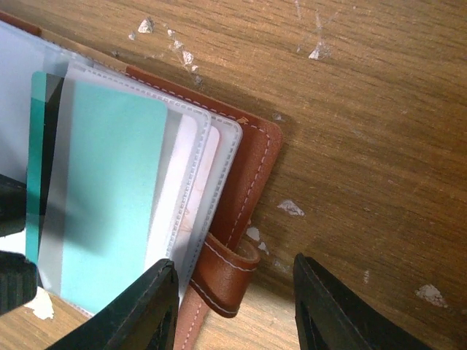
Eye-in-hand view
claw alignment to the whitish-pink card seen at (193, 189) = Left by 13 millimetres and up by 30 millimetres.
